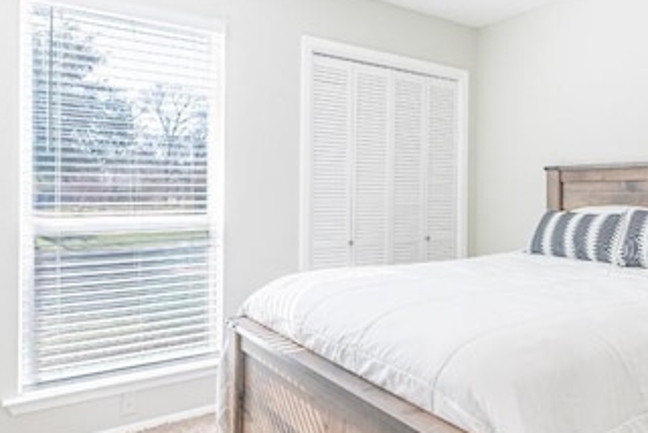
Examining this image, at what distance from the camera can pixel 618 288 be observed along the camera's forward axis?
1.92 m

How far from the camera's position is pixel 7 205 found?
9.12ft

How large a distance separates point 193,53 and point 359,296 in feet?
6.44

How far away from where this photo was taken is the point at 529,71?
12.6ft

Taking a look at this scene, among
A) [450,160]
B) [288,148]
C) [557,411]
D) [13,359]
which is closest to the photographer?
[557,411]

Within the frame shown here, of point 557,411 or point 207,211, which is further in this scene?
point 207,211

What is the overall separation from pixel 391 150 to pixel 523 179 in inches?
39.7

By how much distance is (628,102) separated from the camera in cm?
312

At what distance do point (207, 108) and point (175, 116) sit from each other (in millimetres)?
196

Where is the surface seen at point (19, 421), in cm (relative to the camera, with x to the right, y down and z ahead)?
(-137, 94, 283)

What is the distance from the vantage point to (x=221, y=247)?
3.30 metres

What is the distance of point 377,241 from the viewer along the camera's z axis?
3.89 meters

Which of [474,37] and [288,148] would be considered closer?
[288,148]

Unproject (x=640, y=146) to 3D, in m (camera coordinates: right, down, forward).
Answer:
(1.93, -0.43, 3.05)

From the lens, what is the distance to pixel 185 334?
325cm

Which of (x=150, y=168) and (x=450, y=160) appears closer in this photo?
(x=150, y=168)

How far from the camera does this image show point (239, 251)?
11.0ft

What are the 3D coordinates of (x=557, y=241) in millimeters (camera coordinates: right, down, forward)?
(1295, 139, 2857)

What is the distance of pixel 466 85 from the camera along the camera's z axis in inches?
167

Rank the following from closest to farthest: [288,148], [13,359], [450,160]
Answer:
[13,359] < [288,148] < [450,160]

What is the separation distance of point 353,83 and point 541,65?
137cm

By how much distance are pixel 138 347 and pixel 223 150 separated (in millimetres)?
1147

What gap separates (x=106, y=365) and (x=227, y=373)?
93 cm
